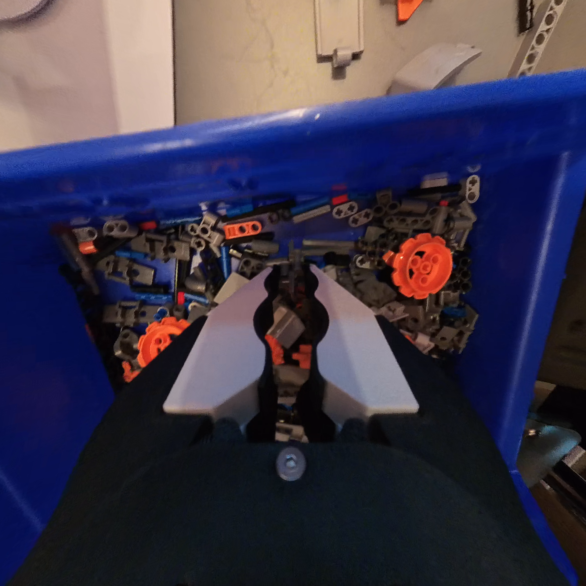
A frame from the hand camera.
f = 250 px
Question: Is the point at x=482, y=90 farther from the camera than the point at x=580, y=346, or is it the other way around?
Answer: I think the point at x=580, y=346.

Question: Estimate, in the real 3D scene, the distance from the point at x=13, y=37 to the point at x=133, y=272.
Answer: Around 124 mm.

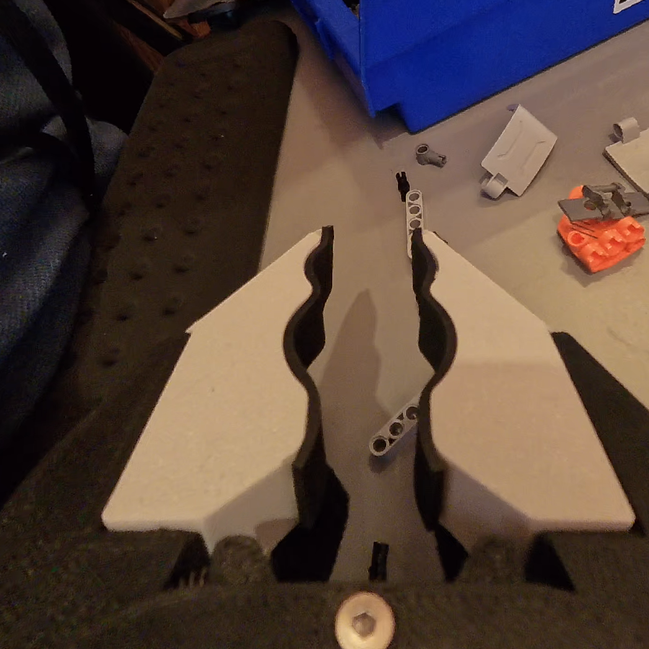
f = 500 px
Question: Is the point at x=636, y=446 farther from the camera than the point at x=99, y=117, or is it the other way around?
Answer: I think the point at x=99, y=117.

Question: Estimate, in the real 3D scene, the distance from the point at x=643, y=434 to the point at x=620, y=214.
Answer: Around 144 mm.

